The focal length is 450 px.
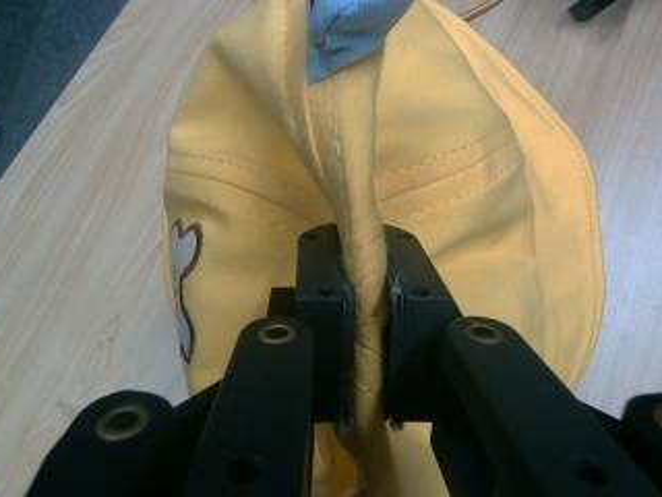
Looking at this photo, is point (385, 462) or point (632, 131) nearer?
point (385, 462)

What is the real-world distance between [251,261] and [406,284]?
73 millimetres

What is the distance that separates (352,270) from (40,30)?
1723 millimetres

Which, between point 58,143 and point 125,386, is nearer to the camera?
point 125,386

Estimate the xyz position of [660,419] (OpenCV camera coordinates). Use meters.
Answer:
(0.042, 0.022, 0.059)

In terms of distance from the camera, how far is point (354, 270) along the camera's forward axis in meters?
0.089

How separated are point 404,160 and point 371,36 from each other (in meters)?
0.071

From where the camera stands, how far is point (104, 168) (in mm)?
424

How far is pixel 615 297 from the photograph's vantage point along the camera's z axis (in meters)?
0.336

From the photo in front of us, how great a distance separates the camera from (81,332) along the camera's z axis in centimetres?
37.3

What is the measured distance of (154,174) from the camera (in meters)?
0.415

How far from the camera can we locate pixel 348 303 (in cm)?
8.4

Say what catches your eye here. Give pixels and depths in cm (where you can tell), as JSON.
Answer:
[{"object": "small outlined emblem", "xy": [183, 280]}, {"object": "yellow cotton bucket hat", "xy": [454, 197], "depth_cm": 15.6}]

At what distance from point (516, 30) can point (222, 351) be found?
417mm

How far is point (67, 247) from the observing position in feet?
1.315

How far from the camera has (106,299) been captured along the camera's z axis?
381 millimetres

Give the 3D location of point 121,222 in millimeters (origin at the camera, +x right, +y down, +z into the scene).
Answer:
(-192, -24, 403)

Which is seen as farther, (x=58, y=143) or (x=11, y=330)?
(x=58, y=143)
